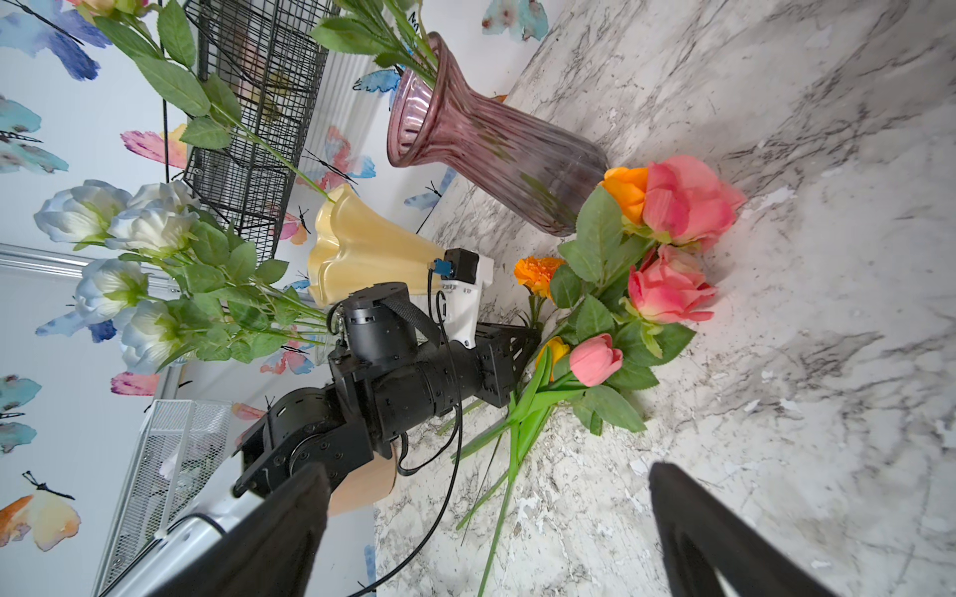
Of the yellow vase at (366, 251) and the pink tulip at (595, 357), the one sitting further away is the yellow vase.
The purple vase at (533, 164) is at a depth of 31.5 cm.
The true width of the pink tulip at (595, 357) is 3.9 cm.
